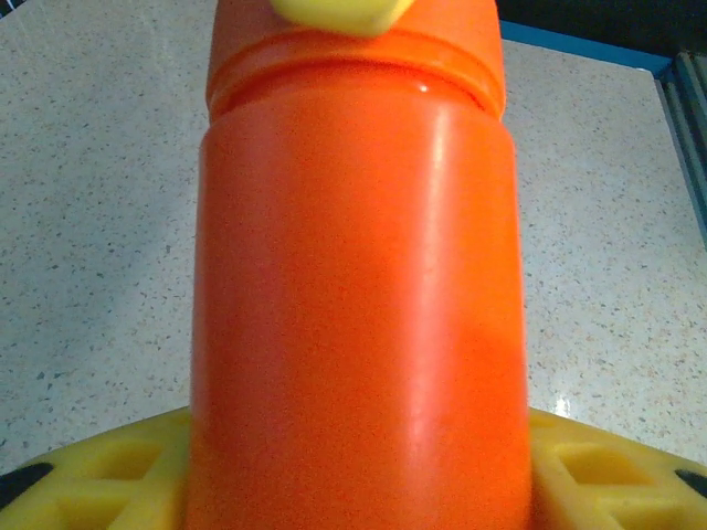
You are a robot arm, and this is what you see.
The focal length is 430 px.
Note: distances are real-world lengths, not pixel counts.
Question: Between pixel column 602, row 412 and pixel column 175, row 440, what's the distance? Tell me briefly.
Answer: It's about 285 millimetres.

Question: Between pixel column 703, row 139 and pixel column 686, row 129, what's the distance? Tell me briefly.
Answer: It's about 25 millimetres.

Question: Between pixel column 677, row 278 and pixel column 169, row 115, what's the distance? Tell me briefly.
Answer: It's about 451 millimetres.

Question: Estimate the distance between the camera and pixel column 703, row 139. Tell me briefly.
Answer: Maybe 445 millimetres.

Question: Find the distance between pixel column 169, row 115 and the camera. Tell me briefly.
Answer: I'd estimate 385 millimetres.

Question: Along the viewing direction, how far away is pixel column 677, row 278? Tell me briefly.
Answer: I'd estimate 339 millimetres.

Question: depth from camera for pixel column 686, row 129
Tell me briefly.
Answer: 463 millimetres from the camera.

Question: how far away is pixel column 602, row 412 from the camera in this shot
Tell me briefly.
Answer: Roughly 273 millimetres.

